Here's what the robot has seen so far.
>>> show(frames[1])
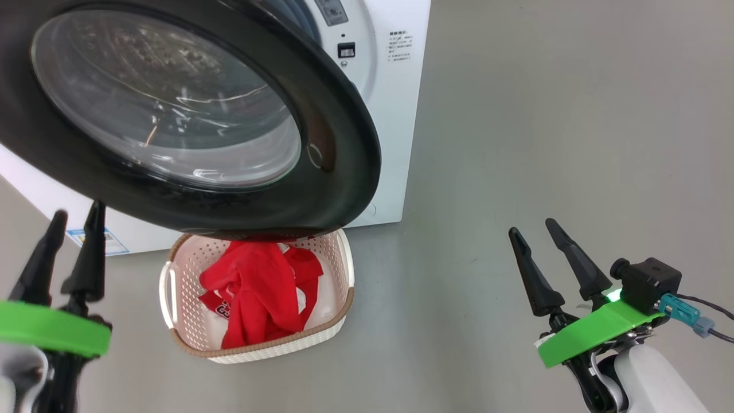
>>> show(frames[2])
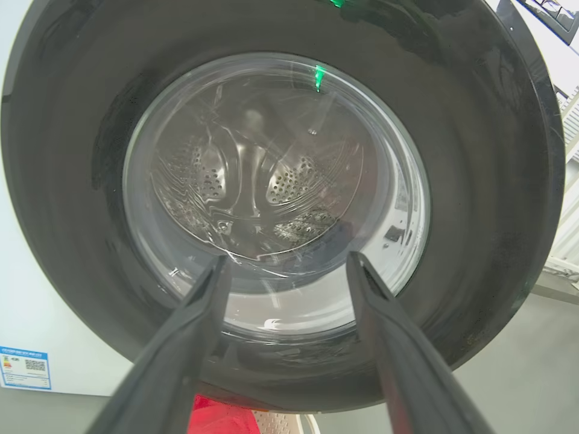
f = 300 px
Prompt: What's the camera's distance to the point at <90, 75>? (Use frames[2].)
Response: About 21.4 centimetres.

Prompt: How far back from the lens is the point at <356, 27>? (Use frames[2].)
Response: Maybe 21.7 centimetres.

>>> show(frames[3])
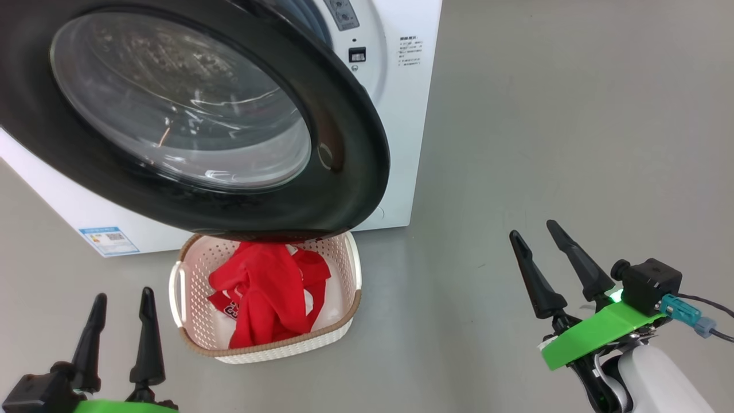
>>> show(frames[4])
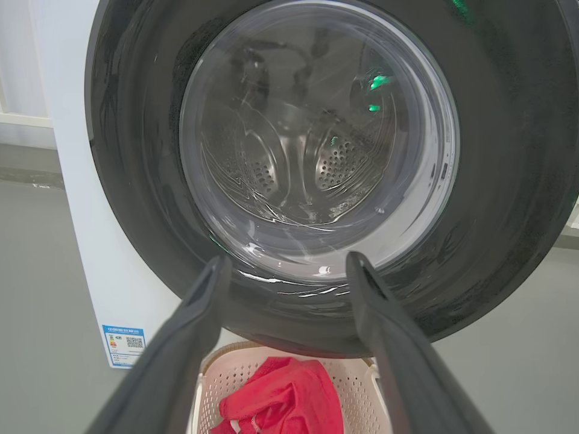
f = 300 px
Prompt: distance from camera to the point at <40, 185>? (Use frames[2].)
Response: That's 24.4 centimetres.

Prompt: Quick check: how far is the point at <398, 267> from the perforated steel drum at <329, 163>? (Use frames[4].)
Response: Around 16.3 centimetres.

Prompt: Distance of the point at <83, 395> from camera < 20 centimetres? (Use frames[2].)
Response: no

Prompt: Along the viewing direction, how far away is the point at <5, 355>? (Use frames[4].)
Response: The camera is 51.5 centimetres from the point at <5, 355>.

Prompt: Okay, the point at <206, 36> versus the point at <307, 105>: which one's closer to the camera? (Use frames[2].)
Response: The point at <206, 36> is closer.

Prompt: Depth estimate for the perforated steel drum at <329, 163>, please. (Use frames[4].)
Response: Roughly 39.3 centimetres from the viewpoint.

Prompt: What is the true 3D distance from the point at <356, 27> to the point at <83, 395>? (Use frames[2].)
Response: My estimate is 63.9 centimetres.

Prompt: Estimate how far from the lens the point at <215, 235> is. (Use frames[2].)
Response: The depth is 37.4 centimetres.

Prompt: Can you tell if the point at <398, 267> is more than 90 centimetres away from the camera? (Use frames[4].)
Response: no

